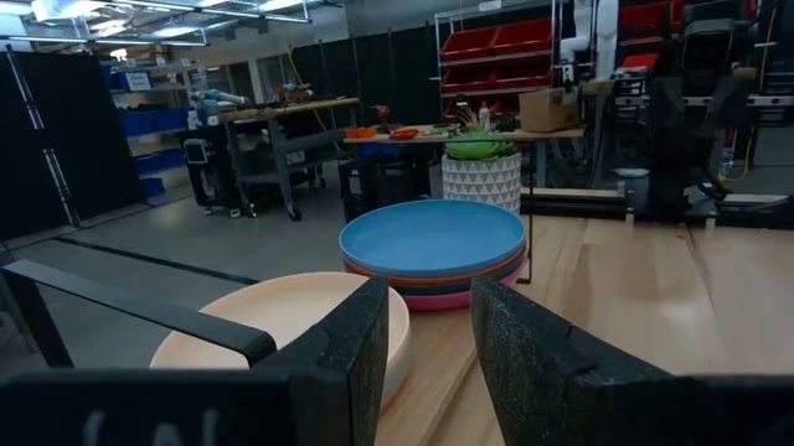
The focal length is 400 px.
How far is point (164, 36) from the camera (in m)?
4.819
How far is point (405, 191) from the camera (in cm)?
298.9
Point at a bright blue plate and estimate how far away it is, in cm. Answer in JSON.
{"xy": [428, 237], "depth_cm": 47.6}
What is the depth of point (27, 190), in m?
3.594
